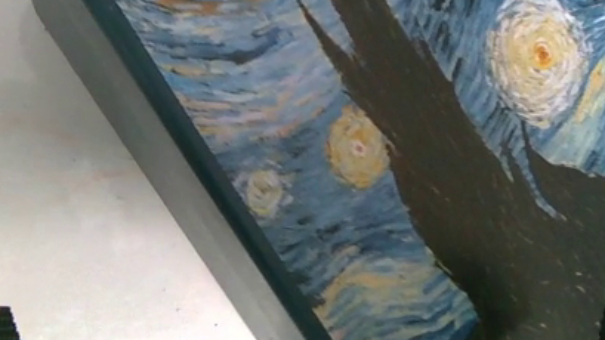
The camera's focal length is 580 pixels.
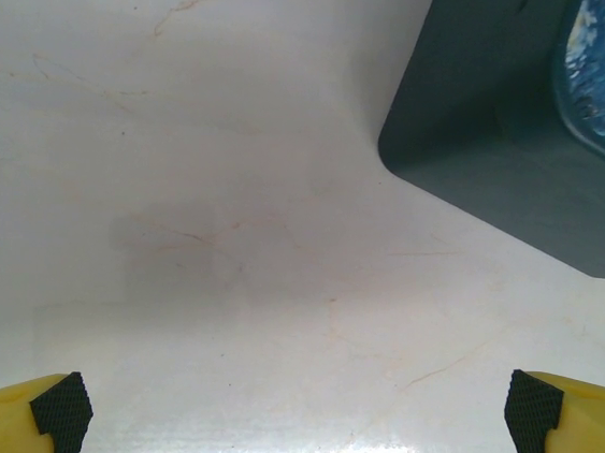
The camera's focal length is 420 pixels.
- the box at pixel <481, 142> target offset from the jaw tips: Right by 0.043 meters; up by 0.049 meters; forward by 0.030 meters.
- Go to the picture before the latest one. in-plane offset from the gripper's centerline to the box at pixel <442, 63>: Right by 0.022 meters; up by 0.039 meters.
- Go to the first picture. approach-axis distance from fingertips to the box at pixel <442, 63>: 0.021 meters.
